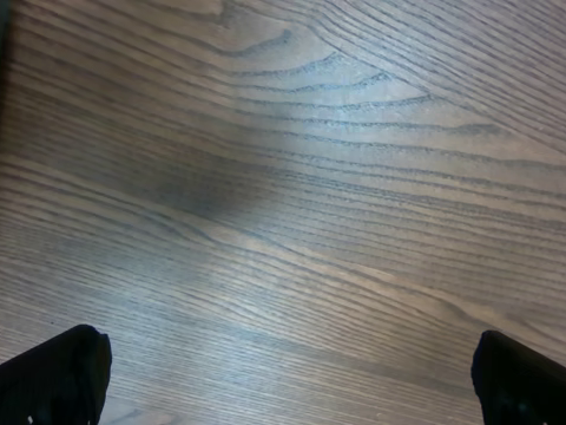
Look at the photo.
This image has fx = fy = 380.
Q1. Report the depth value at the spot at pixel (158,342).
a: 10.7 inches
b: 6.0 inches
c: 18.9 inches
A1. a: 10.7 inches

Q2. I'd like the distance from the camera to the spot at pixel (370,45).
a: 8.7 inches
b: 4.0 inches
c: 5.9 inches
d: 2.8 inches
A2. a: 8.7 inches

Q3. How far apart are the spot at pixel (309,185) and the spot at pixel (328,135) in real space, point to point?
a: 2.1 inches
b: 1.3 inches
A3. b: 1.3 inches

Q4. What's the distance to the spot at pixel (309,185) from the camera position?
a: 9.7 inches
b: 15.7 inches
A4. a: 9.7 inches

